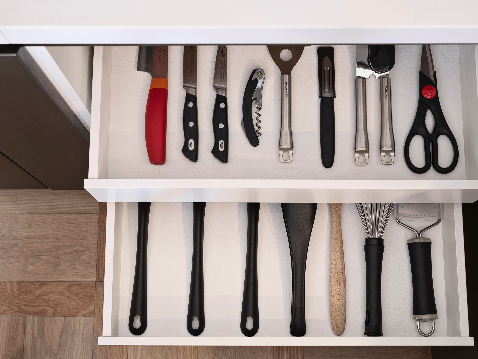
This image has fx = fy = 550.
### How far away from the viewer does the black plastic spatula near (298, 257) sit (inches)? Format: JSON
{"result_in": 34.1}

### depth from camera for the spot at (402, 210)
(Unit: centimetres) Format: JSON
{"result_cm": 87.9}

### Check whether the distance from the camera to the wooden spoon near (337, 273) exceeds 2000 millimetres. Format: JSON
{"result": false}

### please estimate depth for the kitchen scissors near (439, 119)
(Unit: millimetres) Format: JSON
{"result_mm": 828}

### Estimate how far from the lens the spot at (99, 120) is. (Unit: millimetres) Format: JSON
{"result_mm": 777}

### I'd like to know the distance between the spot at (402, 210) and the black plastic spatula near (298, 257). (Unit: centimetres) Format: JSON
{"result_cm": 18.3}

